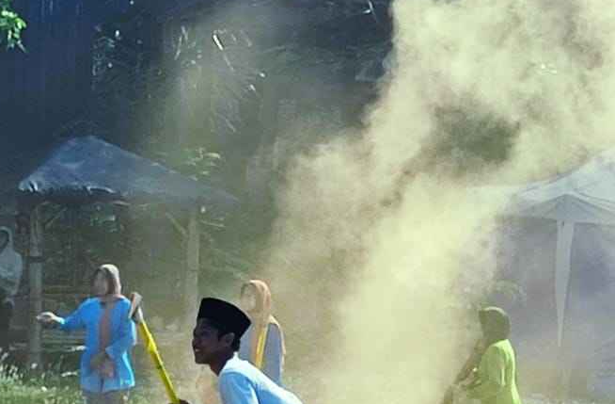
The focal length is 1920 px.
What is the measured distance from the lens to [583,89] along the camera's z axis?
2366 cm

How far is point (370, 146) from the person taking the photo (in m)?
26.4

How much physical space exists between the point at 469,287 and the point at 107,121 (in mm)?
7258

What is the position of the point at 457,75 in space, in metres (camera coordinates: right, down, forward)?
(1.83, -1.53, 23.56)

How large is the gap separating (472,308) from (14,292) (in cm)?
578

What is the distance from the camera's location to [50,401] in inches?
792

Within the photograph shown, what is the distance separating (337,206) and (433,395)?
558cm

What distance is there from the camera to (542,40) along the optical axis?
22503 mm

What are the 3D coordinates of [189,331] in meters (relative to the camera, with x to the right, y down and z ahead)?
(-1.55, 1.71, 25.28)

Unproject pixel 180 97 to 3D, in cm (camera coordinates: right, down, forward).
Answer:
(-196, -160, 2960)

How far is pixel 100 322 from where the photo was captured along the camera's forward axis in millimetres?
15065

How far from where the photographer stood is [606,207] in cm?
2325

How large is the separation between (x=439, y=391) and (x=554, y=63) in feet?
13.6

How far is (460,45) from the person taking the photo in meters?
23.8

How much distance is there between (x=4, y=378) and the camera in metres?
21.5

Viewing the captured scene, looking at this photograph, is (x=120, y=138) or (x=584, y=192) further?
(x=120, y=138)

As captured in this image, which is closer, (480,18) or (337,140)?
(480,18)

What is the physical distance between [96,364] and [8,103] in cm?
1446

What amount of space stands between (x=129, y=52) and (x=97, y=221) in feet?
8.94

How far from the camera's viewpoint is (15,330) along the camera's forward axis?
2628 centimetres

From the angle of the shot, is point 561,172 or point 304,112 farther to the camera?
point 304,112
